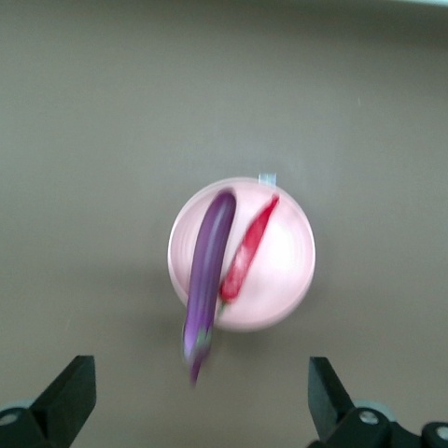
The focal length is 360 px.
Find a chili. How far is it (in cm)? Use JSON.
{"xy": [246, 257], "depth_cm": 48.1}
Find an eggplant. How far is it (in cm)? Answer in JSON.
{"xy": [209, 271], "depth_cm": 43.9}
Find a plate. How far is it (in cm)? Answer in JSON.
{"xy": [288, 280], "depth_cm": 50.0}
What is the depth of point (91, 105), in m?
0.51
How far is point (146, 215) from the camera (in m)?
0.51
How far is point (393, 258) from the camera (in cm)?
50.3
